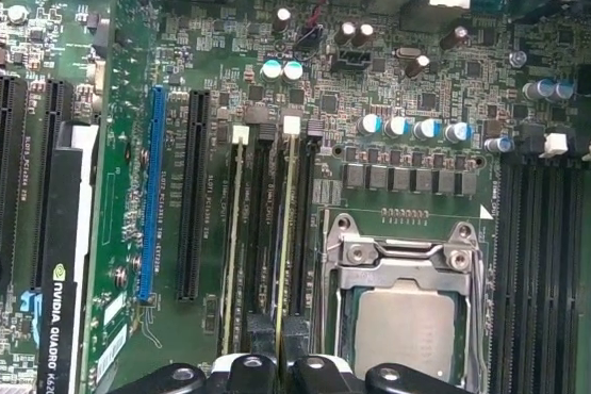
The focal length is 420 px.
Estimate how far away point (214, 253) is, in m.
0.186
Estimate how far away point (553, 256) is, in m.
0.193
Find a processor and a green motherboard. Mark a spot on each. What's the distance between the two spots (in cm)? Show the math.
Processor: at (401, 331), depth ≈ 18.3 cm
Green motherboard: at (410, 70), depth ≈ 18.9 cm
Offset across the image ≈ 11.5 cm
Depth offset = 18.9 − 18.3 = 0.6 cm
Distance = √(offset across the image² + depth offset²) = √(11.5² + 0.6²) = 11.5 cm
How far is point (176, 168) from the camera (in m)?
0.188
